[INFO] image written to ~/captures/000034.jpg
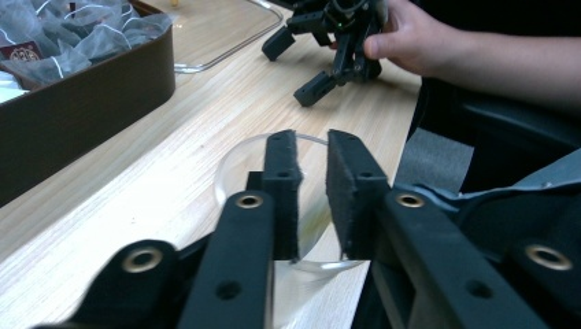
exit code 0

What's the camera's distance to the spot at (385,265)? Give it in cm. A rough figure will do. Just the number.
8

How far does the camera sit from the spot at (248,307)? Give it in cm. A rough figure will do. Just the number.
5

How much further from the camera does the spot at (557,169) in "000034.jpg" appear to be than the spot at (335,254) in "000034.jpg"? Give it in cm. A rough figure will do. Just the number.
10

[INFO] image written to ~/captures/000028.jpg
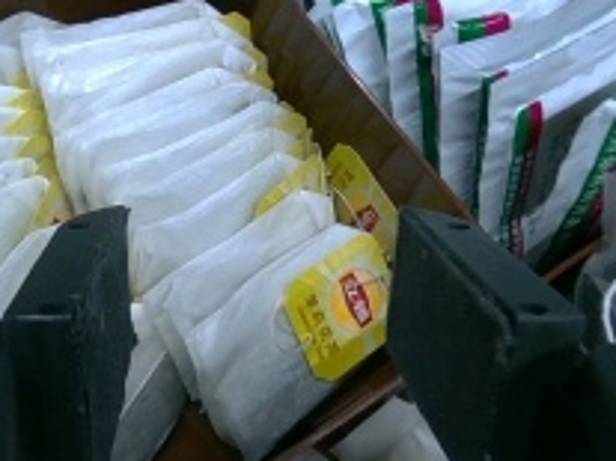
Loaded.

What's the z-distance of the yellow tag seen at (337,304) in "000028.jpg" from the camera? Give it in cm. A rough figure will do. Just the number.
16

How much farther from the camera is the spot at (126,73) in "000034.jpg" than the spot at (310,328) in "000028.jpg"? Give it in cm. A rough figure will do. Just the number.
6

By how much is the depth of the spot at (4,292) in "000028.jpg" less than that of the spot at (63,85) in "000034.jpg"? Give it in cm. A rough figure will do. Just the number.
5

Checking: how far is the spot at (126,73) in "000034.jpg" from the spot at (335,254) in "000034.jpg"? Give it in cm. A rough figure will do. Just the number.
20

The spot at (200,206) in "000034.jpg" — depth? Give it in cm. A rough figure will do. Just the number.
21

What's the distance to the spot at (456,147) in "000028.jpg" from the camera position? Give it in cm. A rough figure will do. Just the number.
16

